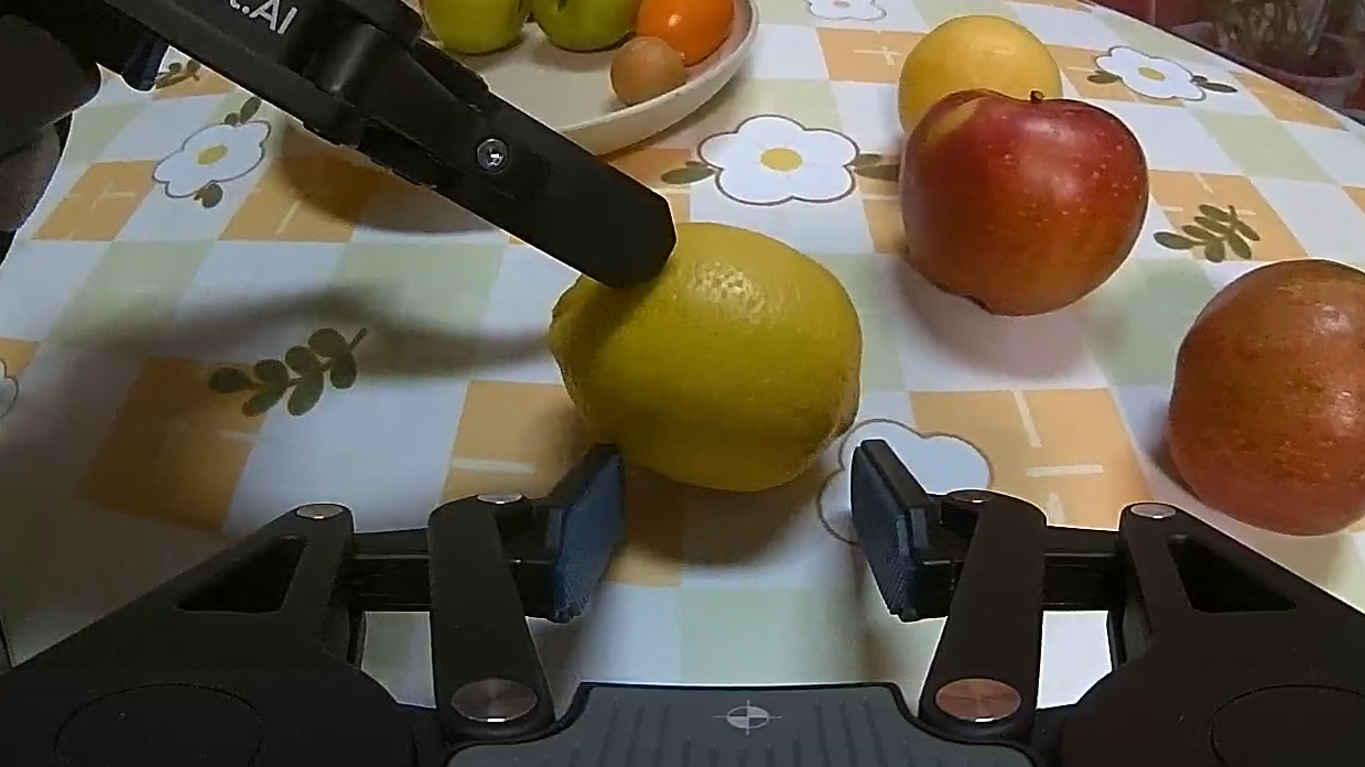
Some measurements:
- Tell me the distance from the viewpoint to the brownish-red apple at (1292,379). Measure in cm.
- about 13.5 cm
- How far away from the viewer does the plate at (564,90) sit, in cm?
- about 30.6 cm
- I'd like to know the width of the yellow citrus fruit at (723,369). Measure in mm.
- about 50 mm
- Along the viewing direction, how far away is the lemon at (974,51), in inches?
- about 9.5 in
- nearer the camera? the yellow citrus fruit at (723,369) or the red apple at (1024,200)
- the yellow citrus fruit
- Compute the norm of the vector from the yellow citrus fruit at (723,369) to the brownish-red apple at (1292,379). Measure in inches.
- about 4.4 in
